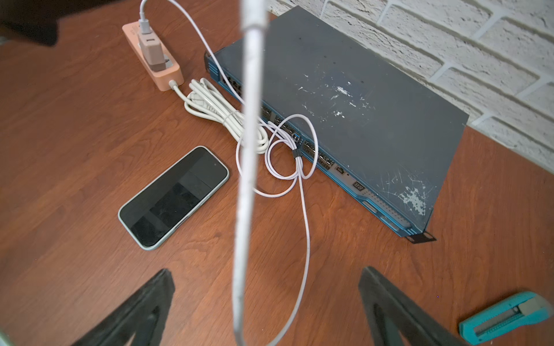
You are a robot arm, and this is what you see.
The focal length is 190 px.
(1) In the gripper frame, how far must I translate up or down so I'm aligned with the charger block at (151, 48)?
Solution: Move 4.4 in up.
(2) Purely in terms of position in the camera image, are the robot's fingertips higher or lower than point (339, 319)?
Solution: In the camera image, the robot's fingertips appear higher than point (339, 319).
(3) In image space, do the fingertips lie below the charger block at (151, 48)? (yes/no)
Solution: Yes.
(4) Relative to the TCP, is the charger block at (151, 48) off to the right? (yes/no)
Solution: No
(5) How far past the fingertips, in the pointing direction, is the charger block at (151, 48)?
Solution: Estimated 11.7 in.
